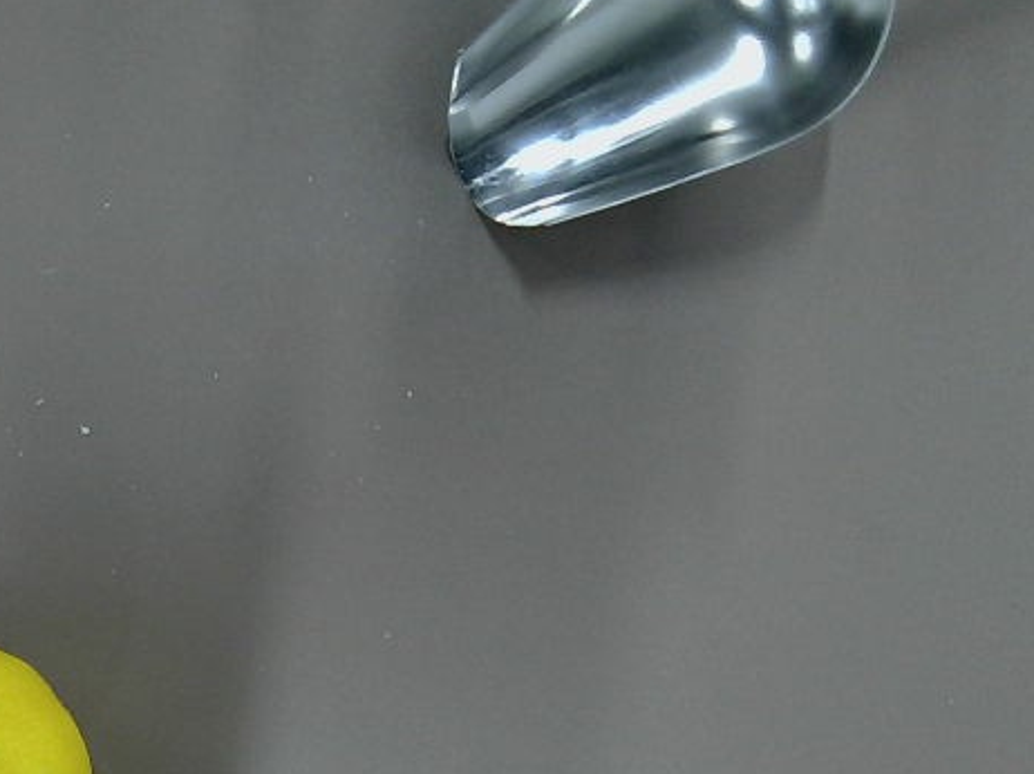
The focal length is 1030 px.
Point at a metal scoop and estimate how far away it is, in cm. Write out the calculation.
Position in the image: (652, 92)
Endpoints: (448, 109), (840, 109)
Apparent size = 840 - 448 = 392 px
Physical size ≈ 13.1 cm
Distance = focal length × physical size / apparent size = 1030 × 13.1 / 392 = 34.4 cm
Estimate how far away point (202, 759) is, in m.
0.375
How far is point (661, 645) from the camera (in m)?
0.373
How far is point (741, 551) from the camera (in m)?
0.374
